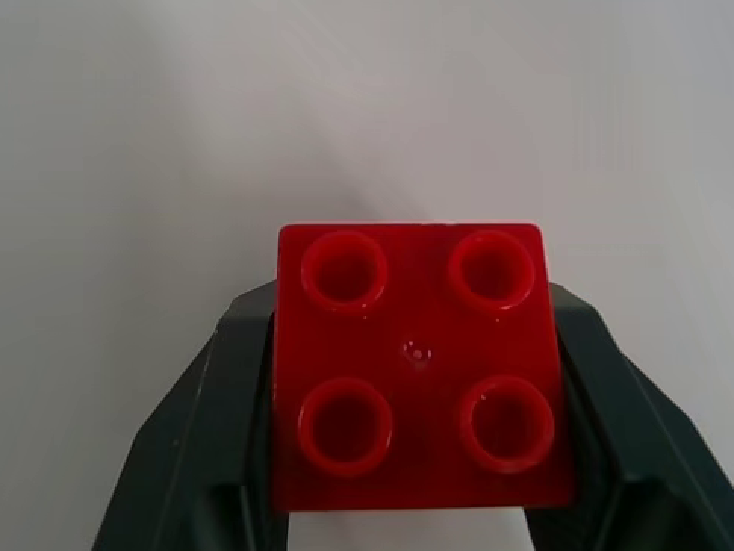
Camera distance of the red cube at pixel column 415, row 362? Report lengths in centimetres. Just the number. 6.8
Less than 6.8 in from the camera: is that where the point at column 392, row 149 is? yes
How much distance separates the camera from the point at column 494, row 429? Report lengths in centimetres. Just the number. 6.7
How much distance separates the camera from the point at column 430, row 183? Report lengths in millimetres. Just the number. 121
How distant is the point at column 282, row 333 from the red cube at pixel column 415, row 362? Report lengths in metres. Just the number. 0.015
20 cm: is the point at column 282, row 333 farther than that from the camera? no
